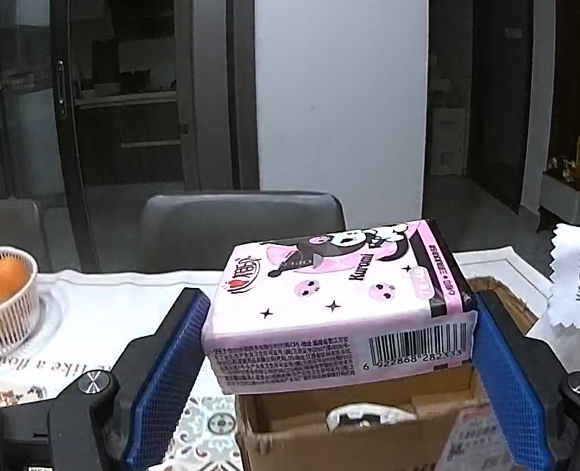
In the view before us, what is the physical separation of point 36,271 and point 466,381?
1.926ft

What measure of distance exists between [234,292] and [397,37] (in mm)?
1449

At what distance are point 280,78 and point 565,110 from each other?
1.864 metres

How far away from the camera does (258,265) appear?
12.7cm

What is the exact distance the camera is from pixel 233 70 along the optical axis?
54.48 inches

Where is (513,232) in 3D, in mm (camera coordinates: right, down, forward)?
(1383, 11, 2508)

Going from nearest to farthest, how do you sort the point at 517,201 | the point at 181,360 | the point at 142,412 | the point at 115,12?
the point at 142,412, the point at 181,360, the point at 517,201, the point at 115,12

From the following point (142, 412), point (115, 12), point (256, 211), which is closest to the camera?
point (142, 412)

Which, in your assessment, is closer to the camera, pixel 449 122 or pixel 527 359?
pixel 527 359

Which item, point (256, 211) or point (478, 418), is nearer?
point (478, 418)

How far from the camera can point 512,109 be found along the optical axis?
271.2cm

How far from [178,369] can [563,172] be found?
2645 mm

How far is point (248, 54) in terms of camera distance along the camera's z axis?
1.363 m

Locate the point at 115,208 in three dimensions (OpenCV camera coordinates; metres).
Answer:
(-1.232, -0.162, 2.944)

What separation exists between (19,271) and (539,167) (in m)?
2.743

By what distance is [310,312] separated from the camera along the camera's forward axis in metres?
0.107

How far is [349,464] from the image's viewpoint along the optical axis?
0.247m

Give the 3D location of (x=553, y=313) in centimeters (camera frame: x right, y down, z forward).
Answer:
(9.0, 3.0, 13.2)

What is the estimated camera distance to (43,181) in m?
1.618

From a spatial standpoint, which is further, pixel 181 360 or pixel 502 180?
pixel 502 180

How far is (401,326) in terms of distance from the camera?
0.101m

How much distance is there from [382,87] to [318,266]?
1.424 metres

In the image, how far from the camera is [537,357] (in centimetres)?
8.0
